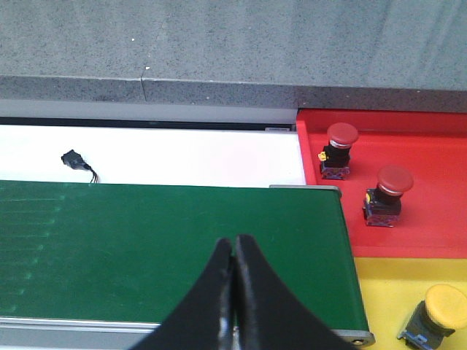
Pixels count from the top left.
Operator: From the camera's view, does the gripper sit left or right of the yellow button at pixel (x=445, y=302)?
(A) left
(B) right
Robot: A
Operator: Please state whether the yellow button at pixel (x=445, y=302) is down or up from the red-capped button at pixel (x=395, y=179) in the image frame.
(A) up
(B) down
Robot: B
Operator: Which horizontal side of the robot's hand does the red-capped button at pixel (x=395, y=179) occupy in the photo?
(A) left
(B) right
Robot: B
